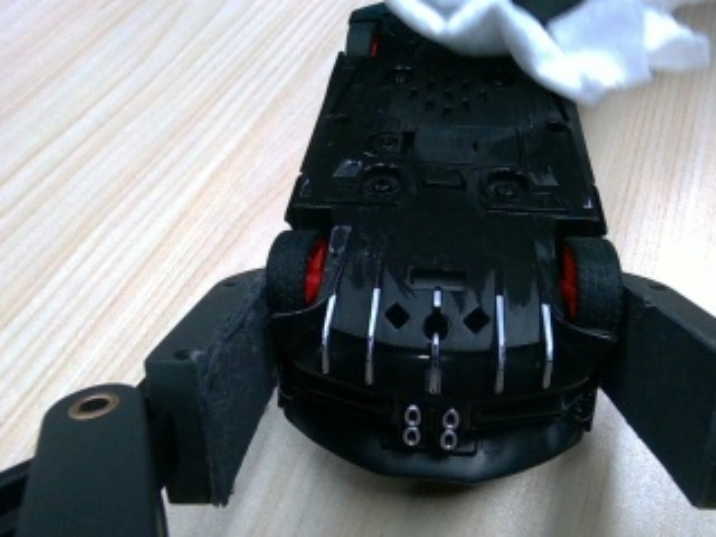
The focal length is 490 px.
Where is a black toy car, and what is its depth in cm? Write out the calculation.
Position in the image: (444, 269)
Opposite edges: (288, 207), (618, 321)
Size in pixels = √((618 − 288)² + (321 − 207)²) = 349 px
True size ≈ 6.0 cm
Distance from the camera = focal length × true size / size in pixels = 490 × 6.0 / 349 = 8.4 cm
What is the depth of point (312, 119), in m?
0.180
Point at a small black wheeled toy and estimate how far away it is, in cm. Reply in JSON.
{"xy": [441, 316], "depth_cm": 7.5}
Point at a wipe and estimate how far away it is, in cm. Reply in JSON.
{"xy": [594, 50], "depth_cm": 11.9}
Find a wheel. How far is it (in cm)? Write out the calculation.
Position in the image: (300, 247)
Opposite edges: (297, 231), (297, 309)
Size in pixels = 309 − 231 = 78 px
True size ≈ 1.4 cm
Distance from the camera = focal length × true size / size in pixels = 490 × 1.4 / 78 = 8.8 cm
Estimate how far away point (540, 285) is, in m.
0.077
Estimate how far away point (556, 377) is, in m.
0.075
